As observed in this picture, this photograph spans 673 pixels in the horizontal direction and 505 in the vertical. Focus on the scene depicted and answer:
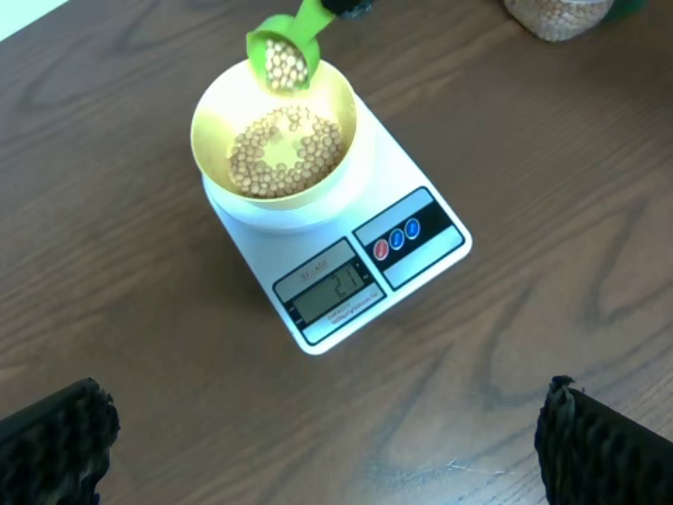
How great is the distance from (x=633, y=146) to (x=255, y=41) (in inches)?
12.09

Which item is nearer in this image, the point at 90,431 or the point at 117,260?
the point at 90,431

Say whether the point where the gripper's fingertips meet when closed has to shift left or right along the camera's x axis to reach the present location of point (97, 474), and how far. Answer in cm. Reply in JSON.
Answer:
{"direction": "left", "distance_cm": 4.6}

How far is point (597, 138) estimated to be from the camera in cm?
37.5

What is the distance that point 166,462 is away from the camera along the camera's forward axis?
1.074 ft

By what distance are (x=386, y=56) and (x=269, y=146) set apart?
0.523ft

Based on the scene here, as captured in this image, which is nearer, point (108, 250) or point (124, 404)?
point (124, 404)

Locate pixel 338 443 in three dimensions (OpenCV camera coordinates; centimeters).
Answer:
(0.1, 13.5, 32.0)

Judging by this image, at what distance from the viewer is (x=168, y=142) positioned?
0.418 meters

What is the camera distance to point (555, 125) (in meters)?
0.382

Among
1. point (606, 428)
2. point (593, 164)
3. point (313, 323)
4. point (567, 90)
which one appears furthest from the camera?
point (567, 90)

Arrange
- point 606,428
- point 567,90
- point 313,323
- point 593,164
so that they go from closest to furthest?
point 606,428 < point 313,323 < point 593,164 < point 567,90

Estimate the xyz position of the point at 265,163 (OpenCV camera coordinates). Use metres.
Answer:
(-0.054, -0.067, 0.344)

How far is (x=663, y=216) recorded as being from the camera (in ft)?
1.142

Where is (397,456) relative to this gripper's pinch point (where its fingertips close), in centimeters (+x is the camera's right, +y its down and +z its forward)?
(4.4, 10.7, 21.8)

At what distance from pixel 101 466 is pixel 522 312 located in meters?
0.306

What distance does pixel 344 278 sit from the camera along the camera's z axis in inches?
13.44

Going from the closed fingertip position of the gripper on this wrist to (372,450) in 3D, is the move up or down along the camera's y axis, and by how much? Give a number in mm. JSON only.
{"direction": "down", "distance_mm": 104}

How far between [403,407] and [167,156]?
29.7 cm

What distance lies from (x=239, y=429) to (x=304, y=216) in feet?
0.533

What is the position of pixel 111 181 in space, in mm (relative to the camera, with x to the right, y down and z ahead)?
(-206, -65, 411)

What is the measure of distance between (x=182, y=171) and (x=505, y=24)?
0.326 metres

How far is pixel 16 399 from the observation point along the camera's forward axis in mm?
354

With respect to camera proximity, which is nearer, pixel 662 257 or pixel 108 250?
pixel 662 257

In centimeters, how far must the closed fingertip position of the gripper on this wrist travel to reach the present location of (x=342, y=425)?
24.5

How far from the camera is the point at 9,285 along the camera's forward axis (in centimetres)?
38.7

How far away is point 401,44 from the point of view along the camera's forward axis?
42.7 centimetres
